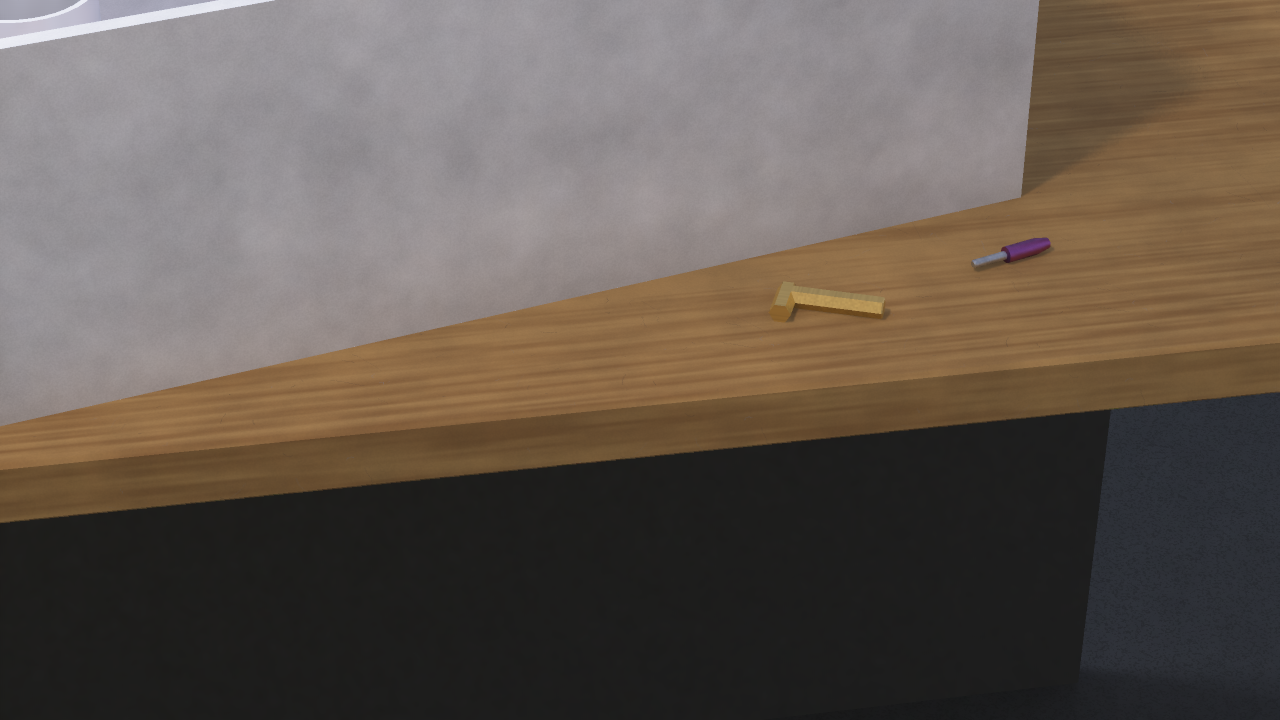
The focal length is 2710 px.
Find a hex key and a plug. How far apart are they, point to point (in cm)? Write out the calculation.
Hex key: pixel (823, 302), depth ≈ 119.8 cm
Plug: pixel (1014, 252), depth ≈ 123.3 cm
Gap across the image ≈ 9.2 cm
Depth gap = 123.3 - 119.8 = 3.5 cm
Distance = sqrt(gap across the image^2 + depth gap^2) = sqrt(9.2^2 + 3.5^2) = 9.8 cm
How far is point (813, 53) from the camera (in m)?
1.20
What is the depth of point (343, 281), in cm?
115.7
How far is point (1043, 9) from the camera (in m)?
1.46
